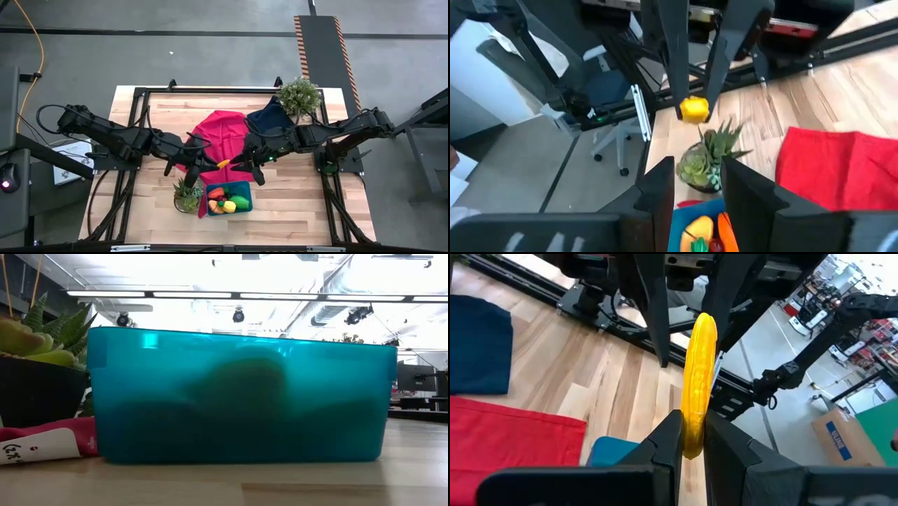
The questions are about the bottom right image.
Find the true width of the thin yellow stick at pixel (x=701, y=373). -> Something like 1.3 centimetres.
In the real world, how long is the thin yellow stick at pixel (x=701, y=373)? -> Approximately 6.8 centimetres.
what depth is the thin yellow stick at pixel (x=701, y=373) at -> About 10.2 centimetres.
